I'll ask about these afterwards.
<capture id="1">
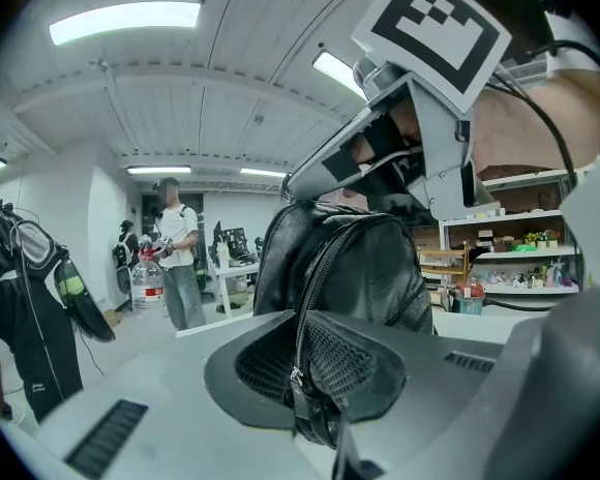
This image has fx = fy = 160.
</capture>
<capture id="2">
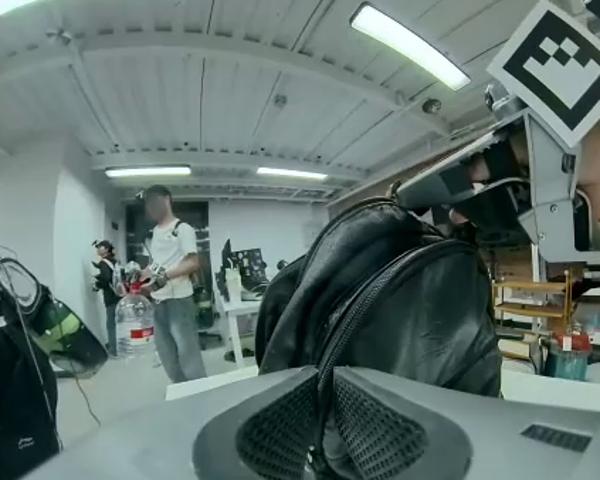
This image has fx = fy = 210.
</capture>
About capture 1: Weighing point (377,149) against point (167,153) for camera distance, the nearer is point (377,149).
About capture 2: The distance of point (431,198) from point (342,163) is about 423 centimeters.
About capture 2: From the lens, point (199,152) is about 315 centimeters away.
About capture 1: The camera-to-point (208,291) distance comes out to 291 centimeters.
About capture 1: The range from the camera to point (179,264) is 124 centimeters.
